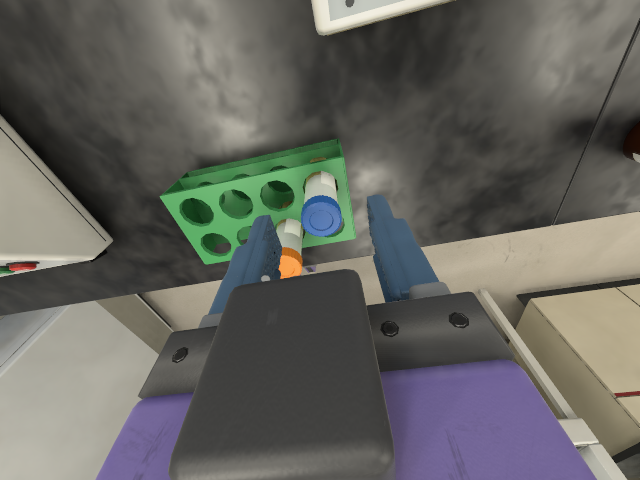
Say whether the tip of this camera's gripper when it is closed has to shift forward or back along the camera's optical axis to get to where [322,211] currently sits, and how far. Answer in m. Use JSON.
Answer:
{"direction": "forward", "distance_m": 0.022}

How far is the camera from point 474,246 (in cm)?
146.2

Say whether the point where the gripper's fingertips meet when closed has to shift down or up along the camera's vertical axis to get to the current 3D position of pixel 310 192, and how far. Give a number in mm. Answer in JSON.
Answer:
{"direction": "up", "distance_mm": 28}

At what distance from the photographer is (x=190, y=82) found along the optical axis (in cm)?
23.1

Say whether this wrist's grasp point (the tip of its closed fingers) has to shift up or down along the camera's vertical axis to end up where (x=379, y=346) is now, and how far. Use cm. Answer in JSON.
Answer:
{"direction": "down", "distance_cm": 3.8}

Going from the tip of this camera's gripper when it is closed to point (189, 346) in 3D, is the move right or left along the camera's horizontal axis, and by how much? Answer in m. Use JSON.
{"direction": "left", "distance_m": 0.040}

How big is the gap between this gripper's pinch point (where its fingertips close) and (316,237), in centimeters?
10.7

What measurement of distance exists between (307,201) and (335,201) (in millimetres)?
21

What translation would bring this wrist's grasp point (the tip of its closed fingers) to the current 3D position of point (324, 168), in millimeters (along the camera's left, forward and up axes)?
(-3, 60, 53)

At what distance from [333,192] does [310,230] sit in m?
0.039

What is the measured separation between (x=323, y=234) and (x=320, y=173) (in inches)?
2.50

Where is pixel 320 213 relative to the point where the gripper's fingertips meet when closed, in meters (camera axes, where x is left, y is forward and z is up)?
(0.001, 0.023, 0.009)

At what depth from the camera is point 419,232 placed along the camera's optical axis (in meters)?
0.338

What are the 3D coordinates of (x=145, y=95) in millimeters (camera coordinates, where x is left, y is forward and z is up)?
(168, 237, 139)

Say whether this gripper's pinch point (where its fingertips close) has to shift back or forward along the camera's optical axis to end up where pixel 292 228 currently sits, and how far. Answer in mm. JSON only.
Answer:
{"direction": "forward", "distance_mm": 82}

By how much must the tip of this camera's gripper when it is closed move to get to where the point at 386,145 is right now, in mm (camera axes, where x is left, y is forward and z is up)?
(-71, 109, 93)

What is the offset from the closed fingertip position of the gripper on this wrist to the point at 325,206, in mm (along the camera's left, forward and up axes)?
(-3, 19, 14)

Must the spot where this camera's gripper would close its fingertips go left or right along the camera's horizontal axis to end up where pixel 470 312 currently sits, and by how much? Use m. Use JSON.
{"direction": "right", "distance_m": 0.039}

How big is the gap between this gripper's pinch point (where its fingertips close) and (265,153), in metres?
0.154

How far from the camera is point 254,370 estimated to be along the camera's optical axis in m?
0.041
